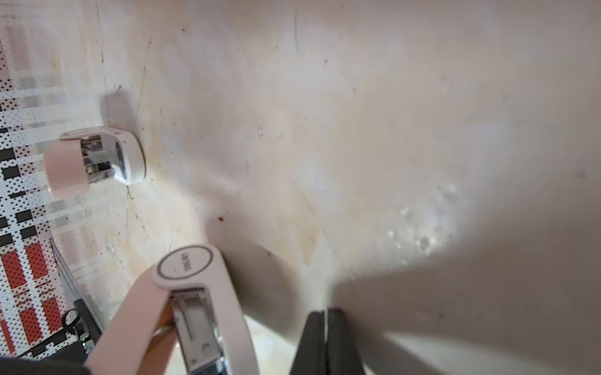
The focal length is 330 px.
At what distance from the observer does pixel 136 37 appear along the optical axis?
5.88 inches

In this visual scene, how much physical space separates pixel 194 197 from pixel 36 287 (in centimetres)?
75.7

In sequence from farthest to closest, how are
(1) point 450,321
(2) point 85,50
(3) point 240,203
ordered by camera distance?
(2) point 85,50 > (3) point 240,203 > (1) point 450,321

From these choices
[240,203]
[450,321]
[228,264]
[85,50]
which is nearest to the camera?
[450,321]

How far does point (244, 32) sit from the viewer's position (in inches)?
3.61

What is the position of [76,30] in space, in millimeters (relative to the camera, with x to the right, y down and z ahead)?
(-146, -97, 217)

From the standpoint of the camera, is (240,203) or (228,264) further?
(228,264)

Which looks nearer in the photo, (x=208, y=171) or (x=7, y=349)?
(x=208, y=171)

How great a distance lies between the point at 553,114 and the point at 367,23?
3.6 cm

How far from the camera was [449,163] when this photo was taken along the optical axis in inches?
2.40

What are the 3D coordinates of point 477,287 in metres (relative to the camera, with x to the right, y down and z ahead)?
(0.035, 0.018, 0.066)

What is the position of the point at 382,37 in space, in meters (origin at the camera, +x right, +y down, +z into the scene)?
(0.016, -0.028, 0.062)

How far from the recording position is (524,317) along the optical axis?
0.06m

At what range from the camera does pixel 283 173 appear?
3.89 inches

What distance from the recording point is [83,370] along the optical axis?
0.324 ft

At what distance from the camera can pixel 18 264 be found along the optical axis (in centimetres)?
69.2

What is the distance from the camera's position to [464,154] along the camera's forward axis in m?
0.06

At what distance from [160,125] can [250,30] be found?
8.6cm

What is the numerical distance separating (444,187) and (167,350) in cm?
11.2

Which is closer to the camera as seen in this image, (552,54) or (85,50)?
(552,54)

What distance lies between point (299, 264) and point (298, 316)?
0.02m

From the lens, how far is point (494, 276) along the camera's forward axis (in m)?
0.06
